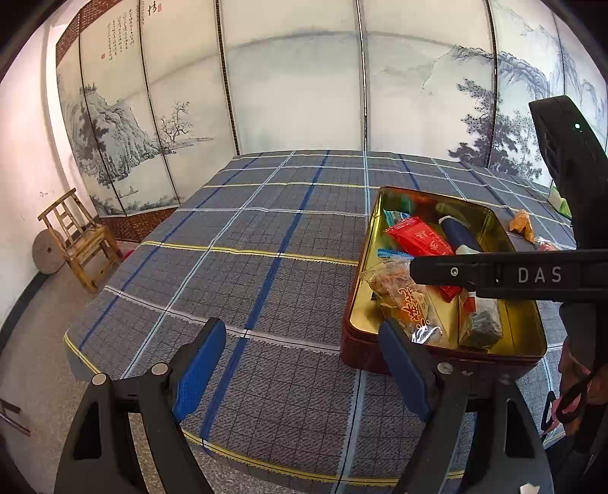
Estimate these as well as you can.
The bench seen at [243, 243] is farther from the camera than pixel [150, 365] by 5.4 inches.
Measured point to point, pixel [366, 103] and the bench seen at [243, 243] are 26.6 inches apart.
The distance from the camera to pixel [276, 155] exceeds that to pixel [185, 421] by 20.1 inches.
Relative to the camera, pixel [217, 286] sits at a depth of 9.8 inches.
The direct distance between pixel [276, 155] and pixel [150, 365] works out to 24.7 inches.
